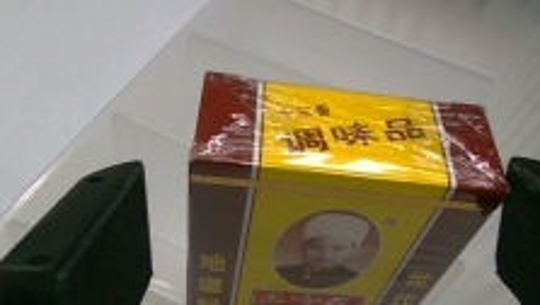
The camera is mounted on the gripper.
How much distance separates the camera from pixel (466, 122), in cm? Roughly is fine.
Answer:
Pixel (466, 122) is at a depth of 9 cm.
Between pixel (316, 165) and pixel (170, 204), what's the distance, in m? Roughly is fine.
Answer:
Taking depth into account, pixel (316, 165) and pixel (170, 204) are 0.13 m apart.
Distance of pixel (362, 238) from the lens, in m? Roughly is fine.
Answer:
In this image, the depth of pixel (362, 238) is roughly 0.11 m.
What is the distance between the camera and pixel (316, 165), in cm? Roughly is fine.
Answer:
The estimated depth of pixel (316, 165) from the camera is 9 cm.
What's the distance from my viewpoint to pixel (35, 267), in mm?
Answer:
The distance from the camera to pixel (35, 267) is 64 mm.
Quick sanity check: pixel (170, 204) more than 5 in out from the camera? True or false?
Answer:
true
